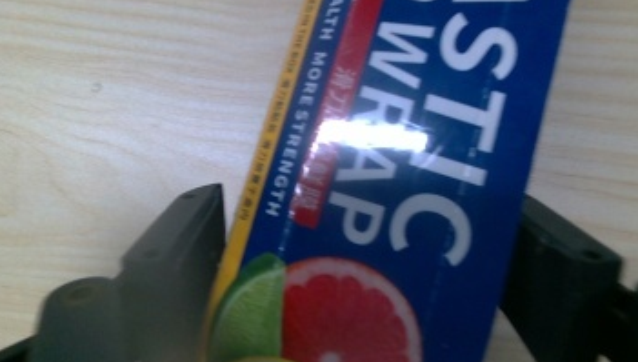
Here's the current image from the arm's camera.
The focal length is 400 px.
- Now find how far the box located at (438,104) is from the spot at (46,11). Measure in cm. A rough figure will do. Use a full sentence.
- Measured in 3D, the distance from the spot at (46,11) to the box located at (438,104) is 14 centimeters.
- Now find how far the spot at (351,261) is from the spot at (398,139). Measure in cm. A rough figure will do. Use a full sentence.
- Measured in 3D, the distance from the spot at (398,139) to the spot at (351,261) is 3 centimeters.
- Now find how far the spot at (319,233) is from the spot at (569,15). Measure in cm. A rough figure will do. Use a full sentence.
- Measured in 3D, the distance from the spot at (569,15) to the spot at (319,233) is 11 centimeters.
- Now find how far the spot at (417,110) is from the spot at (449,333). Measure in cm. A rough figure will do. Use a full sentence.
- Measured in 3D, the distance from the spot at (449,333) to the spot at (417,110) is 4 centimeters.
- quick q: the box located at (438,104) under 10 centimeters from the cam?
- Yes.
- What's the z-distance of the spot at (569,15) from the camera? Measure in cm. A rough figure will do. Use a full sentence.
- The photo places the spot at (569,15) at a depth of 13 centimeters.
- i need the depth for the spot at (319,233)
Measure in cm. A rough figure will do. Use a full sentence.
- As far as I can tell, the spot at (319,233) is 8 centimeters from the camera.
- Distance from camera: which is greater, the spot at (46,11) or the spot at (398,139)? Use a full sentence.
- Given the spot at (46,11) and the spot at (398,139), the farther one from the lens is the spot at (46,11).
